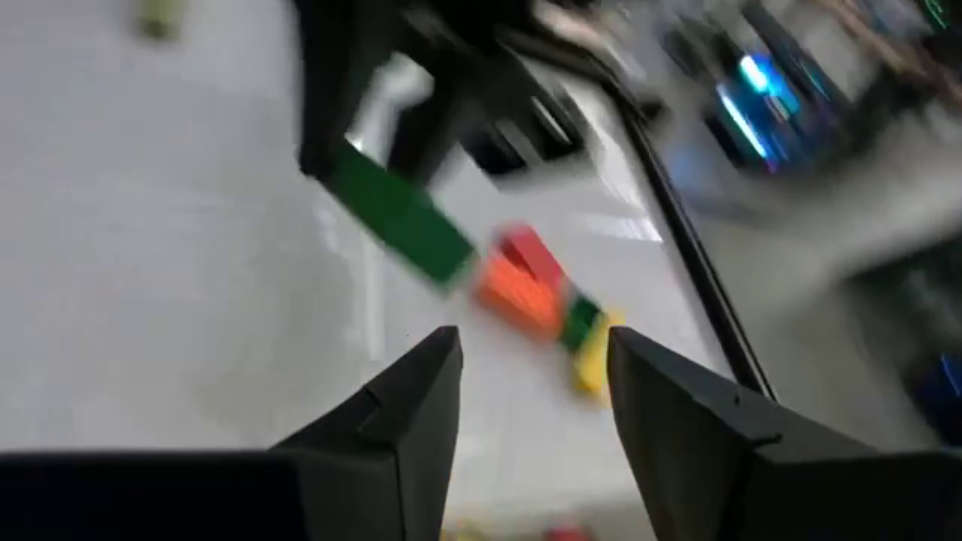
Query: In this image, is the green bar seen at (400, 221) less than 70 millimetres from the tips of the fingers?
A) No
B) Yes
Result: B
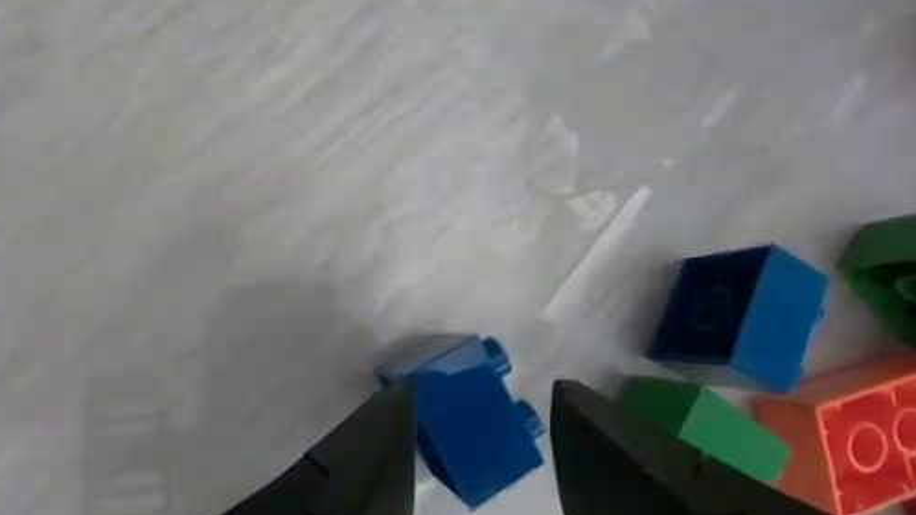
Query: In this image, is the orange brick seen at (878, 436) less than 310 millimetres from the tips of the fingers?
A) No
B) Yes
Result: B
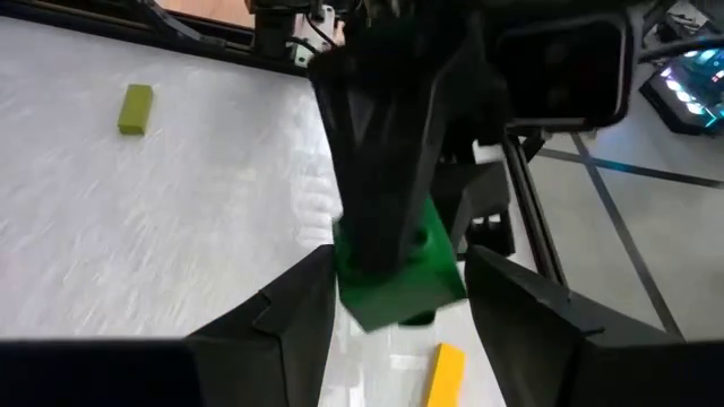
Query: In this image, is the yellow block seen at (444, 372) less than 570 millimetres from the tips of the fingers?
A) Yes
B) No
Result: A
